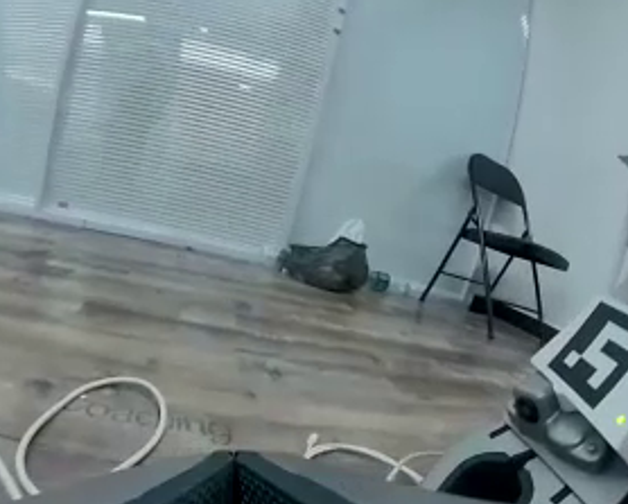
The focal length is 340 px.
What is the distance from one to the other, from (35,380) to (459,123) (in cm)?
197.1

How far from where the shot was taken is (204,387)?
434mm

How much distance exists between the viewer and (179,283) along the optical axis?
87.1 centimetres

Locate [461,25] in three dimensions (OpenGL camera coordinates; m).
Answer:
(0.817, 1.175, -1.644)

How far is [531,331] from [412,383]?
1487 mm

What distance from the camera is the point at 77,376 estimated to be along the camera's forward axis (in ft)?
1.143

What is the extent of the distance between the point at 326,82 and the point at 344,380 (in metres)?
1.313

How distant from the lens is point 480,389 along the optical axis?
29.01 inches

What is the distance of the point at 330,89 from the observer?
1.493 meters

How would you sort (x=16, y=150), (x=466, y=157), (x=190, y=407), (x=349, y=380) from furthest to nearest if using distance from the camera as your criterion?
(x=466, y=157) → (x=16, y=150) → (x=349, y=380) → (x=190, y=407)

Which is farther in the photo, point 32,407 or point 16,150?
point 16,150

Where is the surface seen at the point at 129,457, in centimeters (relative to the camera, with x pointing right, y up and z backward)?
(-17.2, -20.2, -26.3)

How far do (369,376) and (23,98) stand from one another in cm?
166.2

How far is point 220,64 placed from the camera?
1318 mm

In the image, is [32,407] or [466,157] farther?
[466,157]

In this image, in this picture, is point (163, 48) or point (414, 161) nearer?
point (163, 48)

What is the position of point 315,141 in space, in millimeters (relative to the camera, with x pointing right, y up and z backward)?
(14, 493, -1514)

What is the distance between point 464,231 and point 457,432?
1265 mm

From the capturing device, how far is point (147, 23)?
1.190 metres

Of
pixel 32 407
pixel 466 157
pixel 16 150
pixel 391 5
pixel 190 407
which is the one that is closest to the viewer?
pixel 32 407

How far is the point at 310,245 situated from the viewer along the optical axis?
1589 mm

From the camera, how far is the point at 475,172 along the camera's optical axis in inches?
65.58

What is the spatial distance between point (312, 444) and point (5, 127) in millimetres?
1674
